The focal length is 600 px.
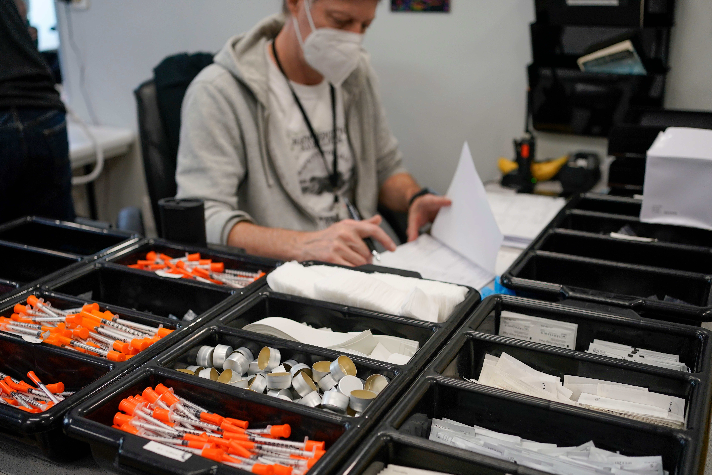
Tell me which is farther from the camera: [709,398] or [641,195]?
[641,195]

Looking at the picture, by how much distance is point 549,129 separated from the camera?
2127 millimetres

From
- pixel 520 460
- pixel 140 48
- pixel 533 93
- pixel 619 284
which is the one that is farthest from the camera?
pixel 140 48

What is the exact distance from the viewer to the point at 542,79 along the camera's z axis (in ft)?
6.71

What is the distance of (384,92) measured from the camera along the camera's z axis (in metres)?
2.51

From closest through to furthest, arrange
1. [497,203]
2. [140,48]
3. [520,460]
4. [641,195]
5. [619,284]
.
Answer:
[520,460] → [619,284] → [641,195] → [497,203] → [140,48]

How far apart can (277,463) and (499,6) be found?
1.94 meters

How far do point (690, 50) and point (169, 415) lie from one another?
1903mm

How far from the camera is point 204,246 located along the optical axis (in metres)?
1.24

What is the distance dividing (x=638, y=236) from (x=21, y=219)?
1.37 meters

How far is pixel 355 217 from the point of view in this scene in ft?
5.39

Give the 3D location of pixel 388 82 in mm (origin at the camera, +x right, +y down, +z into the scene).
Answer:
(136, -640, 2479)

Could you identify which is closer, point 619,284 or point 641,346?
point 641,346

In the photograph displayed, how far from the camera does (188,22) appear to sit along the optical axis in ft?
9.15

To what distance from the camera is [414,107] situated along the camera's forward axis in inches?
97.4

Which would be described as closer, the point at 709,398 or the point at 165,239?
the point at 709,398

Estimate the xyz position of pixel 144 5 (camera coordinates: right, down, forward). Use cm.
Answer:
(-101, -111, 286)

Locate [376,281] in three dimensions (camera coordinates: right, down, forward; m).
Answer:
(0.03, 0.07, 1.00)

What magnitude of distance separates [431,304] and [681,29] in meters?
1.51

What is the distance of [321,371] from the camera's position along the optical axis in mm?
812

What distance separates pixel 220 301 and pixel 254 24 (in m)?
1.91

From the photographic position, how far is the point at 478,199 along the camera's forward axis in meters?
1.31

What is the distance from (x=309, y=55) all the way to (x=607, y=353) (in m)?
1.18
